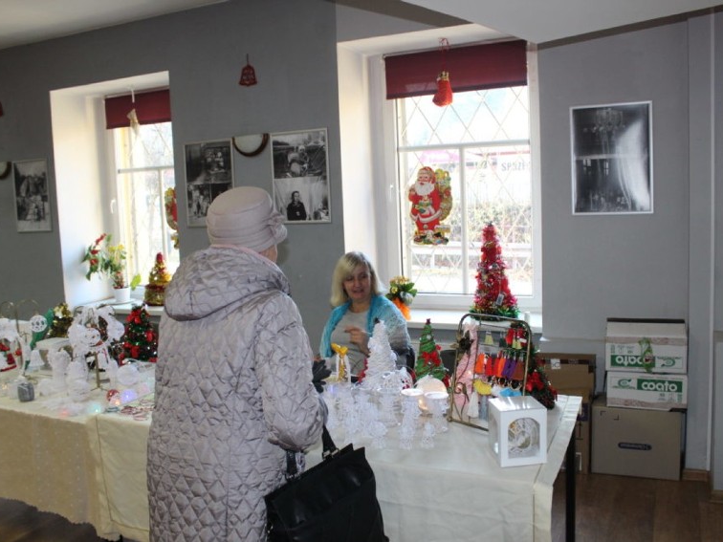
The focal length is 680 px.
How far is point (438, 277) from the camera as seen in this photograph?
471 cm

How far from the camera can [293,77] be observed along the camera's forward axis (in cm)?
453

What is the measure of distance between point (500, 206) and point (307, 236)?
130 centimetres

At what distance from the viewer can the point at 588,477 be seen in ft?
11.9

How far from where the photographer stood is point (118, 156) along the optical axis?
6033 mm

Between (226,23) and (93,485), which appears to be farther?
(226,23)

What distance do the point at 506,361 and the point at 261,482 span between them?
934mm

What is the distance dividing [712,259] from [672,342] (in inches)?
18.8

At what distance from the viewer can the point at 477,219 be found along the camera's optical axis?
4.54m

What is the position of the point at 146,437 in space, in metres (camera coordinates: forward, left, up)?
(2.47, 0.78, -0.60)

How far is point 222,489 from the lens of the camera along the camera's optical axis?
1.76 meters

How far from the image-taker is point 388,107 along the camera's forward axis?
4.69 meters

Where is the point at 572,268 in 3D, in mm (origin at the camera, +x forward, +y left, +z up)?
(3821, -1186, 16)

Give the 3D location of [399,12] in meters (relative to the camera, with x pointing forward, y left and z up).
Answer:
(4.15, -0.23, 1.58)

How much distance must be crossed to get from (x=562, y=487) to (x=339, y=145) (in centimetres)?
244

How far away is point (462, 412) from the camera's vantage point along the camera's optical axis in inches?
92.5

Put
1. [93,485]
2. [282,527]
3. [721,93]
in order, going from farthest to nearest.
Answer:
1. [721,93]
2. [93,485]
3. [282,527]

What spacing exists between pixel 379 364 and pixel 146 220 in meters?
4.04

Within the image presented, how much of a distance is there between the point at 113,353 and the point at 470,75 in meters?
2.70

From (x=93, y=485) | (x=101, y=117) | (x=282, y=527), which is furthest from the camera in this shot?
(x=101, y=117)

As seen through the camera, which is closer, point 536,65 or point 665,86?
point 665,86

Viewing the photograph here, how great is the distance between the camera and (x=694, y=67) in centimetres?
340
